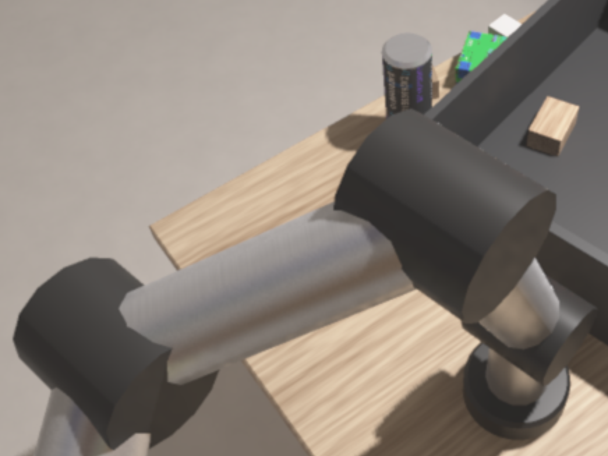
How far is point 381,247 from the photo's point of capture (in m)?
0.382

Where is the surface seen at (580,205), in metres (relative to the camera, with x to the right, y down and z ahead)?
(0.301, -0.025, 0.872)

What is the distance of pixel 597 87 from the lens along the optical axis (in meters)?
0.970

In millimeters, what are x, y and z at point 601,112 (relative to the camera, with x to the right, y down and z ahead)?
(352, -138, 946)

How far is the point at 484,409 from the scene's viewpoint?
71.8 cm

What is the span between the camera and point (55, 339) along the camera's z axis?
437 millimetres

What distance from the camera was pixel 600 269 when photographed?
0.702 meters

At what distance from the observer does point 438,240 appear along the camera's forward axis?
14.25 inches

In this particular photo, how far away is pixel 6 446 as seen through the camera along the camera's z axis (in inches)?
63.01

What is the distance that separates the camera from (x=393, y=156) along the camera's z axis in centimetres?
37.9

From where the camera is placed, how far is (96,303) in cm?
44.1
